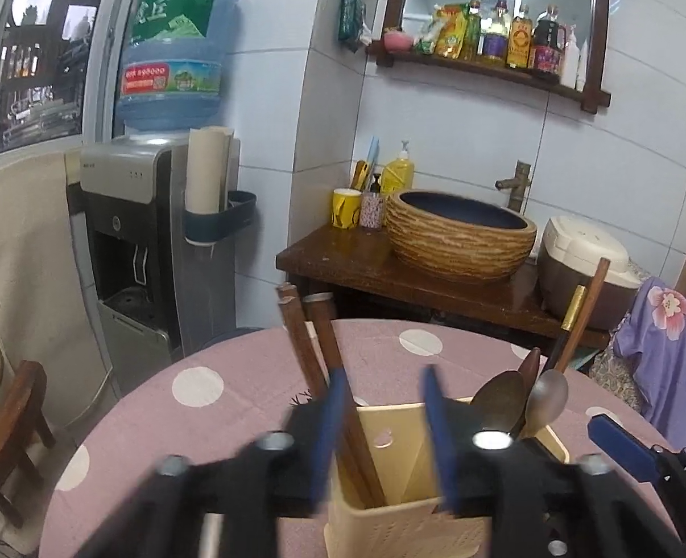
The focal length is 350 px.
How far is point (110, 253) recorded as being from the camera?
2.452 ft

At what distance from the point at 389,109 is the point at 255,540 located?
3.773 feet

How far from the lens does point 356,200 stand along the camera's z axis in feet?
3.319

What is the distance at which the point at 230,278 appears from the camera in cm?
94.2

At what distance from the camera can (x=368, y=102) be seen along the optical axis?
1036 millimetres

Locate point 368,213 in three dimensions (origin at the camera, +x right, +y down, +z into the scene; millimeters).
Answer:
(75, -194, 1025)

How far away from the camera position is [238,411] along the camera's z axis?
0.370 meters

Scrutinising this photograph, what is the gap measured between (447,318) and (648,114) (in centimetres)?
96.7

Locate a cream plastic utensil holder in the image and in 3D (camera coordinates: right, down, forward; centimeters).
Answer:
[405, 536], at (3.2, 15.1, 16.1)

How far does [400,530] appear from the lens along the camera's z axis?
0.153 metres

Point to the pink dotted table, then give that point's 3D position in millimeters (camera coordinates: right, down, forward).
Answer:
(155,416), at (-221, 154, 338)

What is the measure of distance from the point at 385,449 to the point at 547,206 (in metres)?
1.029

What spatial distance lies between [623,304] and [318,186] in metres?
0.813

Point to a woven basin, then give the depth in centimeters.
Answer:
(456,234), 67.6 centimeters

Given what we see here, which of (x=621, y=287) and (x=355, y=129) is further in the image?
(x=355, y=129)

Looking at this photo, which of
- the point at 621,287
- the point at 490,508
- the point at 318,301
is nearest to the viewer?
the point at 490,508

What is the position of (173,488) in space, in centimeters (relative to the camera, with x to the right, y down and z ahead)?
(-4.2, 4.8, 6.4)

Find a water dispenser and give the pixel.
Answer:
(155, 222)

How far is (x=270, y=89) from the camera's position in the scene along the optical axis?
2.377 feet

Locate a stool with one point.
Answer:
(1, 447)

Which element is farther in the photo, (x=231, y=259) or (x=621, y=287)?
(x=231, y=259)

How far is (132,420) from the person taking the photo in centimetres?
32.4
